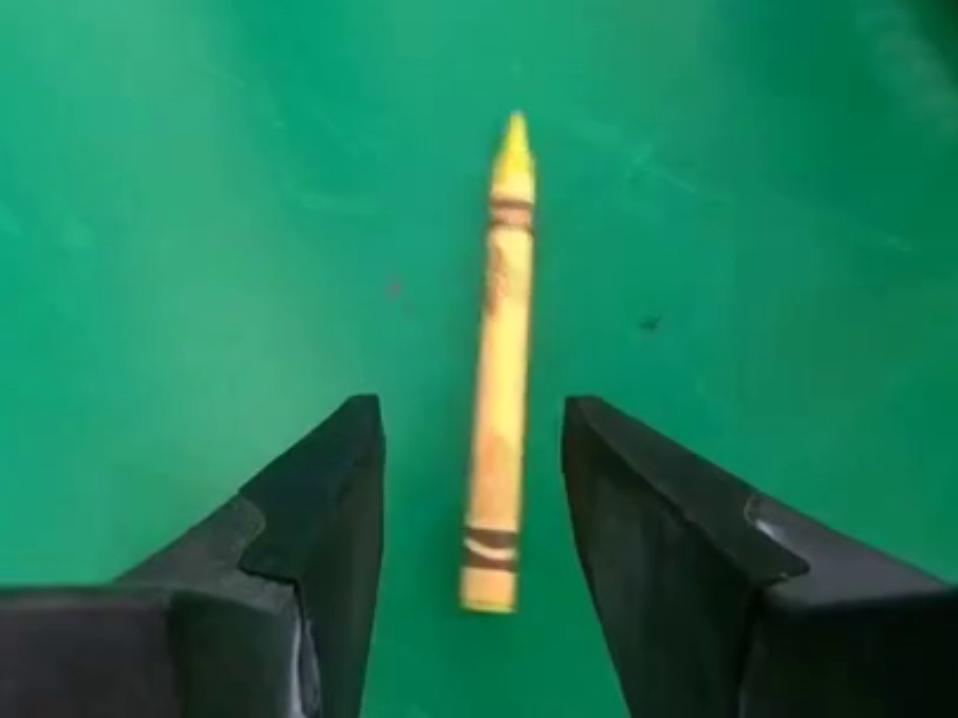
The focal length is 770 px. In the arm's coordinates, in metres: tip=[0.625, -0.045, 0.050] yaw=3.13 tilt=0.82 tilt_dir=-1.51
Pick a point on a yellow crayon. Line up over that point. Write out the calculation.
Yellow crayon: at (493, 521)
Going straight down, the gripper lands at: (473, 486)
Gap right in the picture ~ 0.003 m
Gap up in the picture ~ -0.007 m
Picture right, in the arm's axes = (cos(yaw), sin(yaw)) = (cos(3.13), sin(3.13)) = (-1.000, 0.012)
Picture up, in the arm's axes = (-sin(yaw), cos(yaw)) = (-0.012, -1.000)
Move = gap right * picture right + gap up * picture up = 0.003 * (-1.000, 0.012) + (-0.007) * (-0.012, -1.000) = (-0.003, 0.007) m
Target = tip + move = (0.625, -0.045) + (-0.003, 0.007) = (0.622, -0.038) m
Length of the move = sqrt((-0.003)**2 + 0.007**2) = 0.008 m
Lined up to begin with (within 0.02 m)? 0.008 < 0.02, so yes
